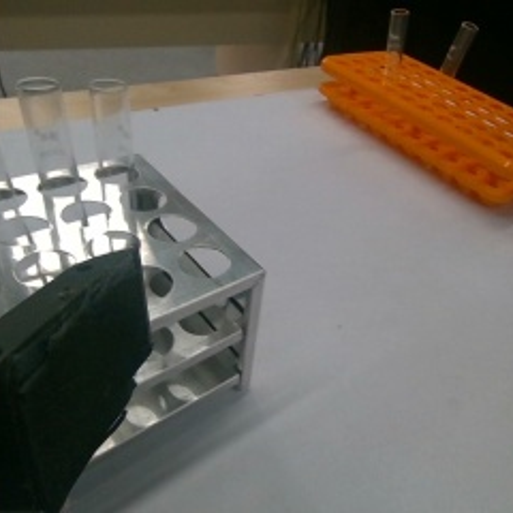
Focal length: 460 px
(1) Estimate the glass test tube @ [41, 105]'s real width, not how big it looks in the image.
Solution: Around 1.4 centimetres.
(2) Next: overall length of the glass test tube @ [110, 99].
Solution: Around 3.9 centimetres.
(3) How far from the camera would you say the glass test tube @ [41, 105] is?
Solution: Around 17.1 centimetres.
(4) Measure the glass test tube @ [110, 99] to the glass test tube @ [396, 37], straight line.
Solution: Around 29.9 centimetres.
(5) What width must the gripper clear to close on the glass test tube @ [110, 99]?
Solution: Around 1.3 centimetres.
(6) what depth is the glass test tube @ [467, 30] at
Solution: Around 40.6 centimetres.
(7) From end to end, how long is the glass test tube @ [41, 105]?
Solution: Around 4.2 centimetres.
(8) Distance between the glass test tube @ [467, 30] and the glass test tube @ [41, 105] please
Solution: Around 35.9 centimetres.
